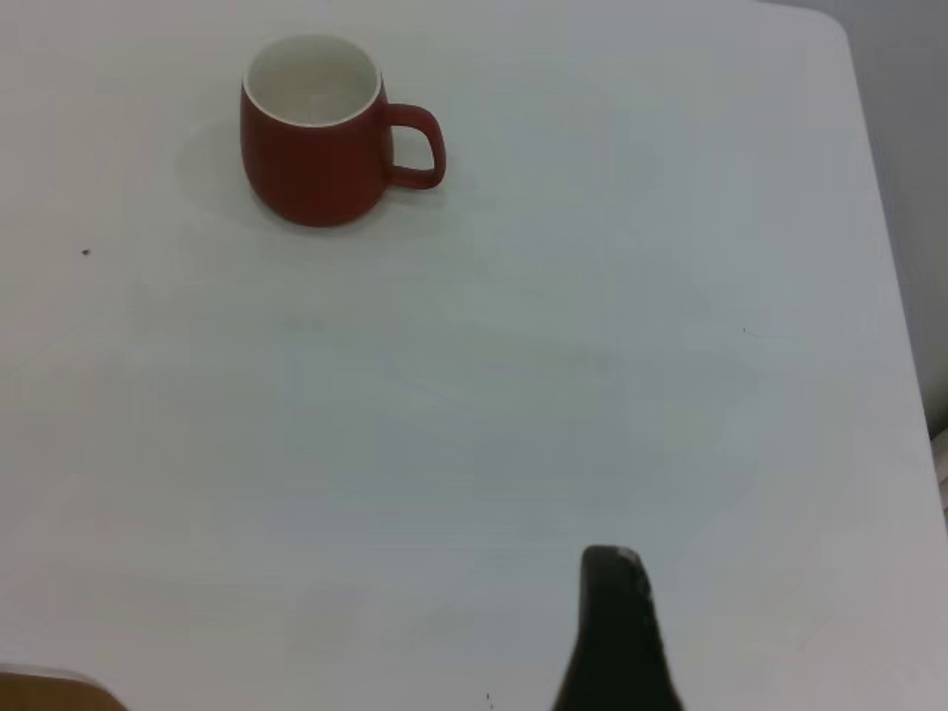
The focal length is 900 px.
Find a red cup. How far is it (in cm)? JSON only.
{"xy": [313, 139], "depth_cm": 51.4}
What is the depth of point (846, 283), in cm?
59.9
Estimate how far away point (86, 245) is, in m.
0.56
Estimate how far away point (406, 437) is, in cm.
51.5
